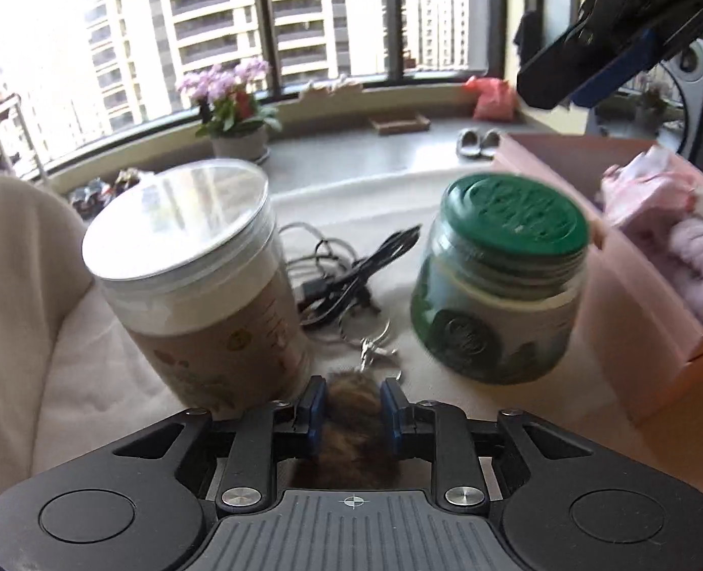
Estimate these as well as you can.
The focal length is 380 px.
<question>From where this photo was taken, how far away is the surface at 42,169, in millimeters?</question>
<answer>~1490 mm</answer>
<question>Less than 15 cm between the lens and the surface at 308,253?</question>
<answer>No</answer>
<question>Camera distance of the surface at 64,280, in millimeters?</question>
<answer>~222 mm</answer>
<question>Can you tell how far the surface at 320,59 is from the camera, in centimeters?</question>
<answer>~180.5 cm</answer>
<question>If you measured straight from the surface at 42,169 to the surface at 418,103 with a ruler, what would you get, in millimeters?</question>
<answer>~2173 mm</answer>
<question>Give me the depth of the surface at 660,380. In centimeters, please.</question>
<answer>~11.9 cm</answer>
